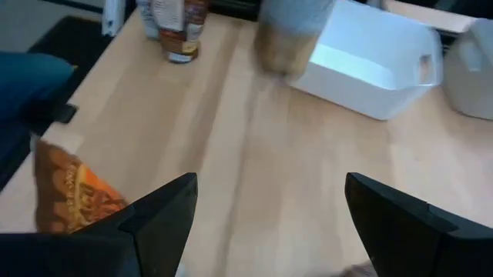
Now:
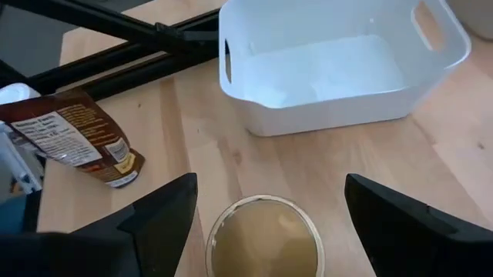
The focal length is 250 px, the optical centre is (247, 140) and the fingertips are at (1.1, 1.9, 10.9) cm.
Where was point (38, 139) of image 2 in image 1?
out of view
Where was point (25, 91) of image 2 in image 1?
out of view
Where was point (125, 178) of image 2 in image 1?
[181, 57]
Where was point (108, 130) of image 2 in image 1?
[200, 13]
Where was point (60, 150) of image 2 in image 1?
[161, 8]
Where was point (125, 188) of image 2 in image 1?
[173, 66]
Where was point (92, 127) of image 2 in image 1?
[193, 5]
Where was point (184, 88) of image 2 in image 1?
[247, 32]
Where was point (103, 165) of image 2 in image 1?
[177, 36]
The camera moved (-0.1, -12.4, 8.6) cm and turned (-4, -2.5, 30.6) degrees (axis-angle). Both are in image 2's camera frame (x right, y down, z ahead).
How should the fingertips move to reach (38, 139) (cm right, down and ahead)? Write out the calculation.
In image 1: out of view, so can't triangulate
Estimated depth ≈ 21.6 cm
Right of the camera ≈ -18.3 cm
Down from the camera ≈ 0.0 cm
From the fingertips = (right, down, depth) − fingertips = (-18.3, 0.0, 21.6) − (1.1, 1.9, 10.9) = (-19.4, -1.9, 10.7) cm
Between the fingers? no
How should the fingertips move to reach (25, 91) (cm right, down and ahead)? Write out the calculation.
In image 1: out of view, so can't triangulate
Estimated depth ≈ 21.5 cm
Right of the camera ≈ -19.4 cm
Down from the camera ≈ -4.2 cm
From the fingertips = (right, down, depth) − fingertips = (-19.4, -4.2, 21.5) − (1.1, 1.9, 10.9) = (-20.5, -6.1, 10.6) cm
Between the fingers? no
